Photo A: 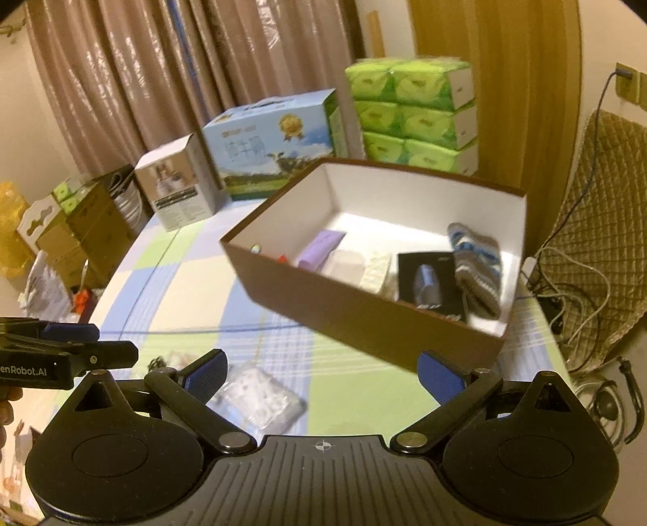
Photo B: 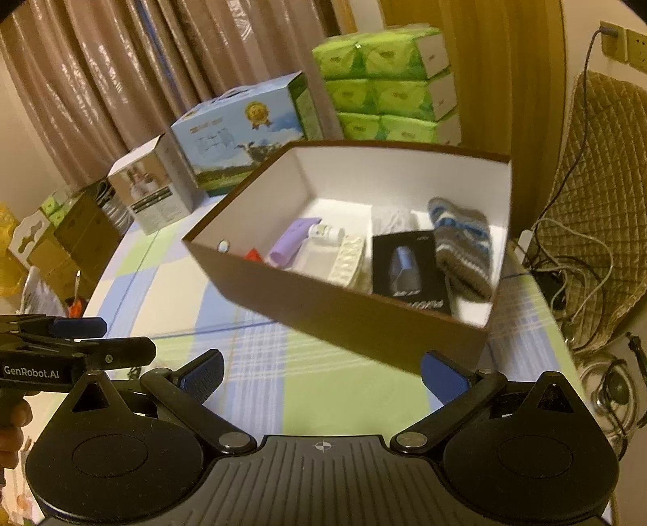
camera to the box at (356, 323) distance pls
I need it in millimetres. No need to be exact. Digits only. 258
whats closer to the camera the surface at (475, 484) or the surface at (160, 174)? surface at (475, 484)
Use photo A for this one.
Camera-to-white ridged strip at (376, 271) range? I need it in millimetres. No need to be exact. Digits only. 383
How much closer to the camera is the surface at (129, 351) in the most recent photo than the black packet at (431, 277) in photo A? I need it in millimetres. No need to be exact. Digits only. 195
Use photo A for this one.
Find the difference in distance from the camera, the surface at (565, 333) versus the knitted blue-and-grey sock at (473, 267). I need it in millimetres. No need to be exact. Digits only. 263
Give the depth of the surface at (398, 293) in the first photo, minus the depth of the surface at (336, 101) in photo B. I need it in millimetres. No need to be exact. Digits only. -235
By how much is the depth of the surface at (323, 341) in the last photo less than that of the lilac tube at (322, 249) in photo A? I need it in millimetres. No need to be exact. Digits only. 131
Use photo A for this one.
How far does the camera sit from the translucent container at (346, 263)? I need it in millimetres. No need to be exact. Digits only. 464
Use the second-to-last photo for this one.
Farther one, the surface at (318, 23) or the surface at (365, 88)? surface at (318, 23)
